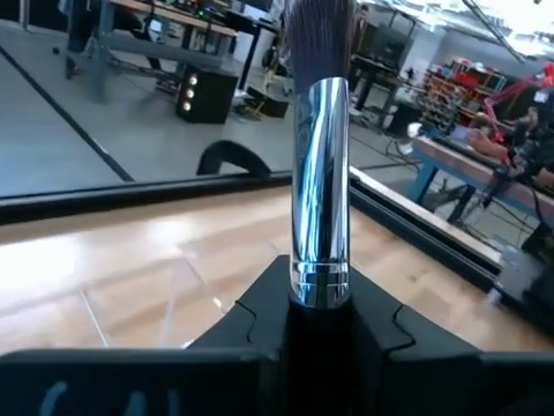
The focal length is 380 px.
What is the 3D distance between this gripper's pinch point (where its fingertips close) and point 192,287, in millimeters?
224

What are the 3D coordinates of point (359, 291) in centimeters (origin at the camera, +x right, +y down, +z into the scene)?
(1.8, 1.8, 8.1)

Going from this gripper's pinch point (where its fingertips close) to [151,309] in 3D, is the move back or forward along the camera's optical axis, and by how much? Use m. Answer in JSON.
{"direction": "forward", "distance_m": 0.168}

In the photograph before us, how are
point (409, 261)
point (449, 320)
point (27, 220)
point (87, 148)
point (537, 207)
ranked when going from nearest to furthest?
point (27, 220) < point (449, 320) < point (409, 261) < point (537, 207) < point (87, 148)

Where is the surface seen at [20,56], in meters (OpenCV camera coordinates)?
(-2.269, -1.342, 3.297)

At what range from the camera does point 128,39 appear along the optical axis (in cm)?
301.1

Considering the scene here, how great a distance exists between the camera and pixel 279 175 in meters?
0.56

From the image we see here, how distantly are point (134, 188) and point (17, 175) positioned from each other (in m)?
1.78

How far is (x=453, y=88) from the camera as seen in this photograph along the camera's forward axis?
446.1cm

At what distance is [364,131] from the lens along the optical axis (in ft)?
15.43

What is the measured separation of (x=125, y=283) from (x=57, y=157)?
2.09 metres

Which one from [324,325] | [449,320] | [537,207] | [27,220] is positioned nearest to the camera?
[324,325]

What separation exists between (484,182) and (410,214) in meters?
0.95

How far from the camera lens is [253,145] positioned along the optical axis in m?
3.27

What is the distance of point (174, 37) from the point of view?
3.46 m

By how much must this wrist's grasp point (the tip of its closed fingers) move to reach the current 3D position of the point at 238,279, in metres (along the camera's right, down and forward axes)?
(-0.046, 0.045, 0.233)

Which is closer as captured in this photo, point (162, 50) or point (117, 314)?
point (117, 314)

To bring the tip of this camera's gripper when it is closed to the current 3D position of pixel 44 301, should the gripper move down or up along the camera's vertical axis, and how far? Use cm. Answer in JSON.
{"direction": "down", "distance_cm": 4.3}

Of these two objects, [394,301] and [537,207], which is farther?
[537,207]

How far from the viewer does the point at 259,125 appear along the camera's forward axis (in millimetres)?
3828

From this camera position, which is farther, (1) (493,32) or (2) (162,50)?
(1) (493,32)

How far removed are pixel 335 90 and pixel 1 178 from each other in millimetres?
2083

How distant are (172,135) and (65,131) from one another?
75.0 cm

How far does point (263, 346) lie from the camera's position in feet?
0.19

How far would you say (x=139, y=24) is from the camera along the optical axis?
3.25 metres

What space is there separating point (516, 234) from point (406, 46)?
9.710ft

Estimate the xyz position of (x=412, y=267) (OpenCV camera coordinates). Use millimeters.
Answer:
(176, 77, 481)
